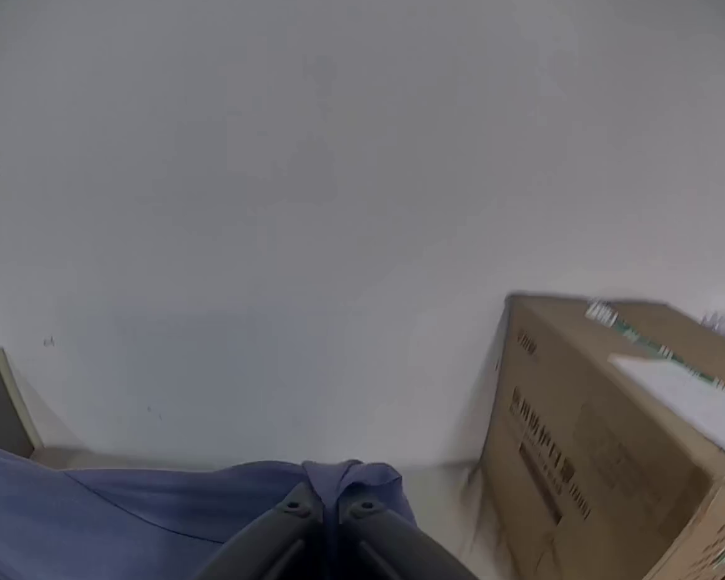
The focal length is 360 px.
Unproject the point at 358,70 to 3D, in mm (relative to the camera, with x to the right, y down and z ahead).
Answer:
(2, -456, 655)

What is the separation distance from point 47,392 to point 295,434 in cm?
83.2

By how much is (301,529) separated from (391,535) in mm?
22

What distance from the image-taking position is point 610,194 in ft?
2.402

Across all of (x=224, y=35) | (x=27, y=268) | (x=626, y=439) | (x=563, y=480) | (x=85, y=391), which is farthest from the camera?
(x=85, y=391)

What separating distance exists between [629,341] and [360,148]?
65.8 centimetres

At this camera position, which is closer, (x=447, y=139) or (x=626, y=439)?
(x=626, y=439)

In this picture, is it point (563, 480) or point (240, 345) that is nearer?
point (563, 480)

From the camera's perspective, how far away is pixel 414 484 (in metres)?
0.827

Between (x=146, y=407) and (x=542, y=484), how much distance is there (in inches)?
38.82

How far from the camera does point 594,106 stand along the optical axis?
676 mm

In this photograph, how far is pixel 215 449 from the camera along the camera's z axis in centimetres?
86.4

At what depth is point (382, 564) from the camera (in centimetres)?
6.2

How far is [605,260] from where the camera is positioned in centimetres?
77.4

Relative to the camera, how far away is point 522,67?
0.657 metres

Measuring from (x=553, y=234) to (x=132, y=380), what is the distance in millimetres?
1126

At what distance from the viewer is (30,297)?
717 millimetres

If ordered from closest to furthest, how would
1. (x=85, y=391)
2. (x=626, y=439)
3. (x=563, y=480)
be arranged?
(x=626, y=439) → (x=563, y=480) → (x=85, y=391)

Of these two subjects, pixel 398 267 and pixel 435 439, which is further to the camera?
pixel 435 439

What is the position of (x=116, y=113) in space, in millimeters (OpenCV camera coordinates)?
(-547, -433, 632)

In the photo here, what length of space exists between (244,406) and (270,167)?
0.580m

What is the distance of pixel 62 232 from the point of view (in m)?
0.686

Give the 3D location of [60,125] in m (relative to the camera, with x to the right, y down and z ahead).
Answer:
(-0.728, -0.447, 0.617)
